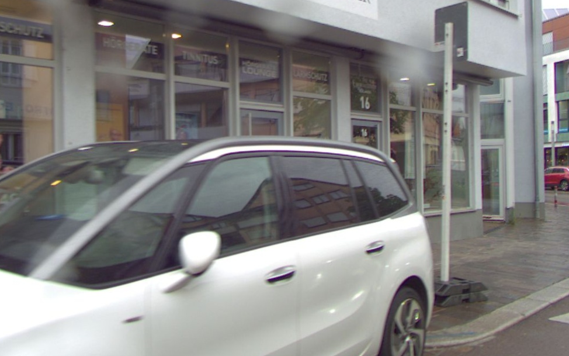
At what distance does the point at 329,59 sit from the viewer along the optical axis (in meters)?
9.97

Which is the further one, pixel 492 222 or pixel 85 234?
pixel 492 222

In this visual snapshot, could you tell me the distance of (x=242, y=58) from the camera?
8.29m

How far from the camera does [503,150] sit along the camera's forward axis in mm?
17694

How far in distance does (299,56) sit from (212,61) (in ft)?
9.38

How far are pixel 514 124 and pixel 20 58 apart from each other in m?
15.1

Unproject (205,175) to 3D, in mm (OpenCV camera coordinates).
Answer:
(-389, -9, 2806)

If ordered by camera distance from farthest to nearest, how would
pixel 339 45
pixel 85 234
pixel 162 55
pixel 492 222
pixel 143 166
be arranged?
pixel 492 222, pixel 339 45, pixel 162 55, pixel 85 234, pixel 143 166

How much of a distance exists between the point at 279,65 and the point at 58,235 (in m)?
5.72

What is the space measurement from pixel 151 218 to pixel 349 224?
1.34m

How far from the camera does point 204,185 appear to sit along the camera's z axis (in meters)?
2.78

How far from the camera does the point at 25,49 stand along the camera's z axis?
666 cm

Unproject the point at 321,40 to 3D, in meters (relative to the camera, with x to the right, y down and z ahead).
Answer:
(0.51, -1.98, 8.88)

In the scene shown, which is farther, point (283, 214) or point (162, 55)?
point (162, 55)

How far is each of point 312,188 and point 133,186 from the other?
1.29 m

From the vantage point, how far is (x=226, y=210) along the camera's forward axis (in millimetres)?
3591

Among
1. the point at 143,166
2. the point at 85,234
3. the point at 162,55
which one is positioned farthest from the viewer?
the point at 162,55

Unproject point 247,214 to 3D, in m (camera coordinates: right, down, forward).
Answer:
(-0.23, 0.21, 3.47)

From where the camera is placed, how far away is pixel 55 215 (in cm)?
316

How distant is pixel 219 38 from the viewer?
868 centimetres

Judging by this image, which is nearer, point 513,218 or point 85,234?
point 85,234

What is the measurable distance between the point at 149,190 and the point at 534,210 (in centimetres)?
1937

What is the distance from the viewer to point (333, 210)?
12.5 feet
